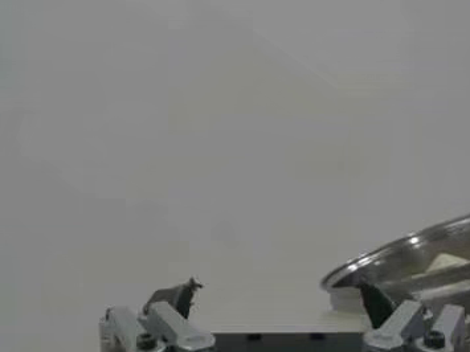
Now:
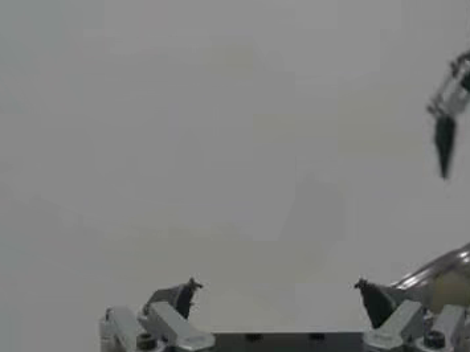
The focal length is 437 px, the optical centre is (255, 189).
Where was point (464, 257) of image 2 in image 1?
[414, 243]
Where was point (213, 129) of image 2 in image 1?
[189, 103]
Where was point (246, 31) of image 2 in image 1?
[230, 10]
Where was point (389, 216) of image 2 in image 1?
[353, 203]
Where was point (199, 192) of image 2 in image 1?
[170, 165]
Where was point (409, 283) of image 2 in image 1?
[363, 262]
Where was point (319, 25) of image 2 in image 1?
[302, 12]
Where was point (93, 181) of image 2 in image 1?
[65, 145]
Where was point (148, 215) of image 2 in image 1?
[118, 183]
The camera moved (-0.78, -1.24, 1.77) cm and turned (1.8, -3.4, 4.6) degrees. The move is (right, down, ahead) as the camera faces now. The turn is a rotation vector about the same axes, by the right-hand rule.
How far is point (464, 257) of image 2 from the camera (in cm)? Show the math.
Match in image 1: (414, 243)
Lens distortion: small
Corrected for the turn = (414, 243) rotated by (-1.8, 3.4, -4.6) degrees = (449, 244)
Parallax in x = 449 − 464 = -15 px
Pixels from centre = 449 − 255 = 194 px
Depth = (focal length × move right − pixels from centre × move ahead) / parallax = (437 × (-0.78) − 194 × 1.77) / (-15) = (-340.86 − 343.38) / (-15) = -684.24 / (-15) = 45.6 cm
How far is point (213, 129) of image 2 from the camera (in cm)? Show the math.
Match in image 1: (189, 103)
Lens distortion: small
Corrected for the turn = (189, 103) rotated by (-1.8, 3.4, -4.6) degrees = (210, 122)
Parallax in y = 122 − 129 = -7 px, too small to triangulate
Depth ≈ 73.5 cm
